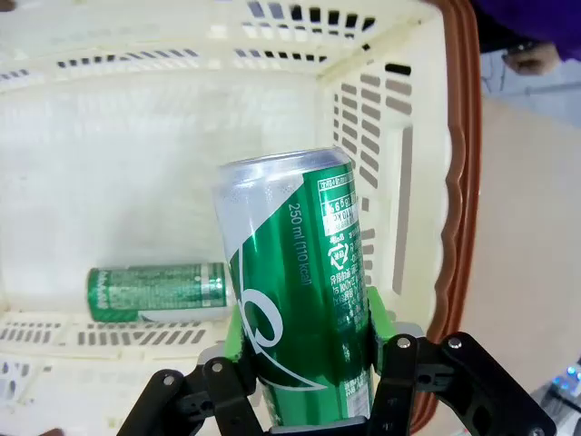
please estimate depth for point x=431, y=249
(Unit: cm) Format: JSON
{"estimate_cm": 15.6}

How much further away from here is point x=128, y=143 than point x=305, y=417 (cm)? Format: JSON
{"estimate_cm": 16.5}

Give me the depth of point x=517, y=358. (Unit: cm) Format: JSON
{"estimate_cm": 48.7}

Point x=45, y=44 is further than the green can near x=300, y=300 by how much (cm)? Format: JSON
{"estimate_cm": 4.7}

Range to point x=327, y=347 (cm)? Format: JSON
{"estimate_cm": 10.6}

